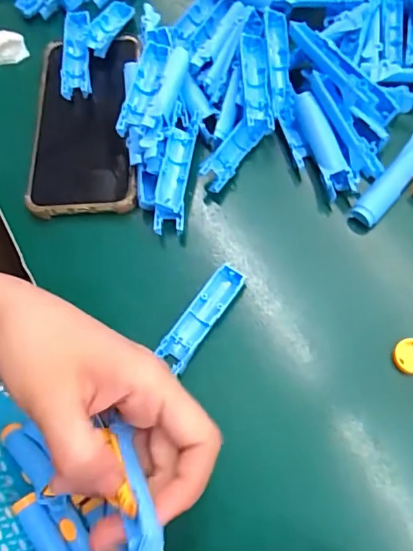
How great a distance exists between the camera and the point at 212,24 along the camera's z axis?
38.5cm

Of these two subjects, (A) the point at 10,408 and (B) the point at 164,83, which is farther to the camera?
(A) the point at 10,408

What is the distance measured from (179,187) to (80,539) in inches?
10.42

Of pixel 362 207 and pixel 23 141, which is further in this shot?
pixel 23 141

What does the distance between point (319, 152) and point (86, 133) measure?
235 millimetres

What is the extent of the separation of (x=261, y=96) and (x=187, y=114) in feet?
0.174

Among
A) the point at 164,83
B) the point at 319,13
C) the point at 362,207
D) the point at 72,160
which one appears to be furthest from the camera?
the point at 72,160

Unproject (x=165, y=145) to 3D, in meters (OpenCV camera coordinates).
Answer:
(-0.026, -0.086, 0.325)

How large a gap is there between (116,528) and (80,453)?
0.043 m

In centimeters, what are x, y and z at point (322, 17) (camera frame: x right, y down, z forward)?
(9.0, -19.7, 37.4)

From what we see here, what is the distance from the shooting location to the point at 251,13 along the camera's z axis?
0.362 metres

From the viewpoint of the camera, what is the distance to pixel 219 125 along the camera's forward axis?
330 millimetres

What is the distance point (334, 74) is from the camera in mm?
322

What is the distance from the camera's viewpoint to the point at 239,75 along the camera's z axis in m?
0.346

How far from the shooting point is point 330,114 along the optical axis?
0.323 metres

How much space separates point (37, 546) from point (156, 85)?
13.13 inches

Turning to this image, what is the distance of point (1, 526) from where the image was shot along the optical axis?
0.331m

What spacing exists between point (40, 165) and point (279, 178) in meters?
0.281

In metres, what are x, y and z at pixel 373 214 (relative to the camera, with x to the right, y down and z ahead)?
(0.106, -0.038, 0.300)

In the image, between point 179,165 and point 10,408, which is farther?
point 10,408

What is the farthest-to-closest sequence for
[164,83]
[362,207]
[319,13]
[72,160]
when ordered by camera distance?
[72,160]
[319,13]
[164,83]
[362,207]

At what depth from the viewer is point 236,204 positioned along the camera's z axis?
342 mm

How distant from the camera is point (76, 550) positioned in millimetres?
343
